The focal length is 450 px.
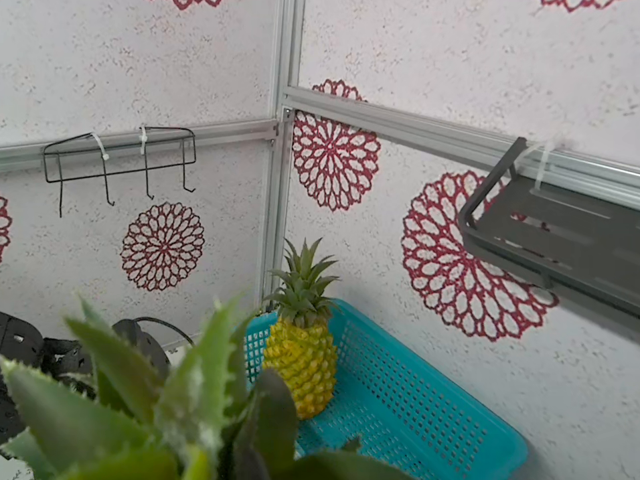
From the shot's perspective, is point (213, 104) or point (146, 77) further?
point (213, 104)

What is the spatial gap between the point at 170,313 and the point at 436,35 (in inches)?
25.02

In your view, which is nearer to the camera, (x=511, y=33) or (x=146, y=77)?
(x=511, y=33)

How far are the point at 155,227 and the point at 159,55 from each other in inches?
11.00

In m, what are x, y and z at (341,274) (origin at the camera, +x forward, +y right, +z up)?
(0.848, 0.028, -0.055)

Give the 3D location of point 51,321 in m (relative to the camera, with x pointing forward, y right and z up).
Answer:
(0.701, -0.469, -0.134)

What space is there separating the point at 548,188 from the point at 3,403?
54.1 cm

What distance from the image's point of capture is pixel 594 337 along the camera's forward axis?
0.586 m

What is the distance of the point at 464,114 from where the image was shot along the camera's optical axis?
625mm

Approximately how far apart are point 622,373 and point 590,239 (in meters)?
0.162

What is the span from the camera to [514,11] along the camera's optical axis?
56.0 cm

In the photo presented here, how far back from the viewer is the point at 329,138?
0.806 meters

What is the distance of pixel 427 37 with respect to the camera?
0.636 meters

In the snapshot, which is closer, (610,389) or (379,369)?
(610,389)

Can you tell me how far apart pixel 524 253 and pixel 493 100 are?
7.89 inches

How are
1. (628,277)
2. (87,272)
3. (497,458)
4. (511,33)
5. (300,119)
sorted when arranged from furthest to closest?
(300,119) → (87,272) → (497,458) → (511,33) → (628,277)

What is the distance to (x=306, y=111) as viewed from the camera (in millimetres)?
804

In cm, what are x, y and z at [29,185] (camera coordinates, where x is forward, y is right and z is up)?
(59.5, -44.0, 7.7)

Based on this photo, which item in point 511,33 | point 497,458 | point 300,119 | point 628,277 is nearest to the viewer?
point 628,277

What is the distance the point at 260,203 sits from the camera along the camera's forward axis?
0.922m

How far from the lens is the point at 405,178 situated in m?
0.712

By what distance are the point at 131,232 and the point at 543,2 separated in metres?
0.633

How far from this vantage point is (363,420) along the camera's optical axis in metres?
0.749
